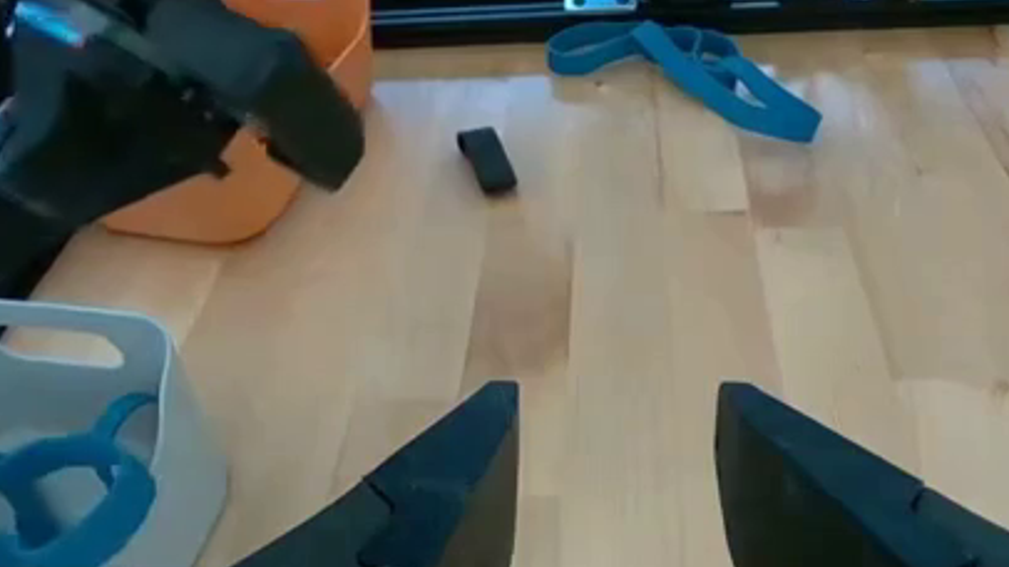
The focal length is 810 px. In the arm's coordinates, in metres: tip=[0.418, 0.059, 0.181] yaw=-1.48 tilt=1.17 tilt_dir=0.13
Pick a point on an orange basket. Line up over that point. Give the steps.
Orange basket: pixel (210, 212)
Where the gripper would land: below the image
Error right in the image ≈ -0.202 m
Error up in the image ≈ 0.255 m
Image right, in the arm's axes = (cos(yaw), sin(yaw)) = (cos(-1.48), sin(-1.48)) = (0.091, -0.996)
Image up, in the arm's axes = (-sin(yaw), cos(yaw)) = (0.996, 0.091)
Move = error right * image right + error up * image up = -0.202 * (0.091, -0.996) + 0.255 * (0.996, 0.091) = (0.236, 0.224) m
Target = tip + move = (0.418, 0.059) + (0.236, 0.224) = (0.654, 0.283) m
Distance to move = sqrt(0.236^2 + 0.224^2) = 0.325 m
Lined up before the move (within 0.02 m)? 0.325 >= 0.02, so no
